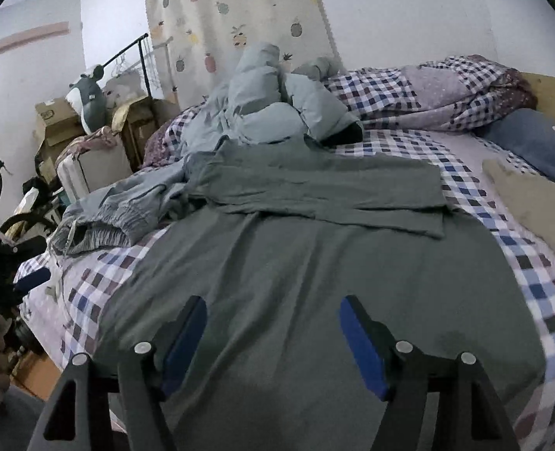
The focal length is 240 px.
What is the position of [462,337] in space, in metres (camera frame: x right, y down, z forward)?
(0.151, 0.088, 0.134)

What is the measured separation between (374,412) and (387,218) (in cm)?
22.8

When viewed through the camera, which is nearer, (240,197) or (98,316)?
(98,316)

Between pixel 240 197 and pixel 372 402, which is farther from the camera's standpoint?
pixel 240 197

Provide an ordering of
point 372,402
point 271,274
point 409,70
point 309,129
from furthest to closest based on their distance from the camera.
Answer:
point 409,70 > point 309,129 > point 271,274 > point 372,402

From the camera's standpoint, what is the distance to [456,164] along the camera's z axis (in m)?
0.435

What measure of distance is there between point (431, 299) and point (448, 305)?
1.8 centimetres

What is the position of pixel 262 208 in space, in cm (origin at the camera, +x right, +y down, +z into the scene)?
(-2.1, -2.4, 33.4)

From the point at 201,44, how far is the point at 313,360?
5.556 ft

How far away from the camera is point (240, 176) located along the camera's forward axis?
1.349 ft

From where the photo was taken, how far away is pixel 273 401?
13.8 centimetres

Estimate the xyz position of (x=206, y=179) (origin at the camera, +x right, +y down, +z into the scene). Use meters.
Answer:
(-0.125, -0.082, 0.404)

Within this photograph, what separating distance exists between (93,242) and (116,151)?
3.741ft

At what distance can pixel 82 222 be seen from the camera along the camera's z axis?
0.352 meters

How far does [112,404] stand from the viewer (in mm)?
130

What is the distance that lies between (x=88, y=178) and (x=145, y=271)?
118.3 cm

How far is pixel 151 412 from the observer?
1.57 inches

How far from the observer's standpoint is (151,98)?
4.385 feet

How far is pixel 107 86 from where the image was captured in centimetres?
125.4

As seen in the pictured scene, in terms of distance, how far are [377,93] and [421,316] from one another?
0.810m

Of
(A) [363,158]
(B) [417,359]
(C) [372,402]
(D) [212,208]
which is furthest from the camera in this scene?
(A) [363,158]

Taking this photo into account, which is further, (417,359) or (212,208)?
(212,208)

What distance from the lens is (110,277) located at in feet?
0.957
